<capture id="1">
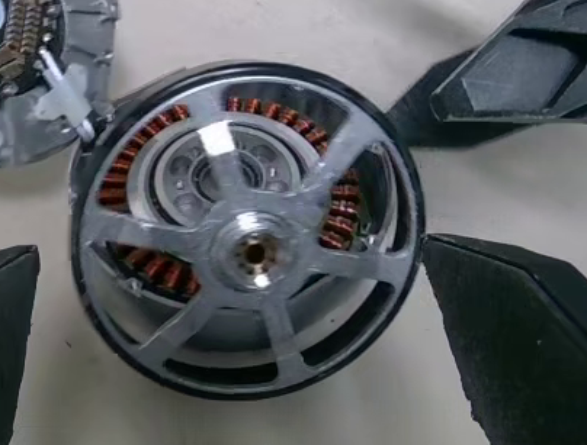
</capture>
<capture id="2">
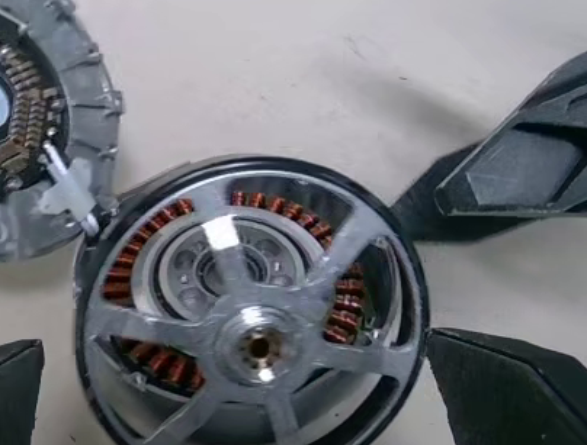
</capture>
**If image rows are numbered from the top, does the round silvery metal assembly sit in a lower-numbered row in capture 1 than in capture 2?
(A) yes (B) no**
(A)

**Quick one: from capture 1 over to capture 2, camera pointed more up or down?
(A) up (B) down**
(A)

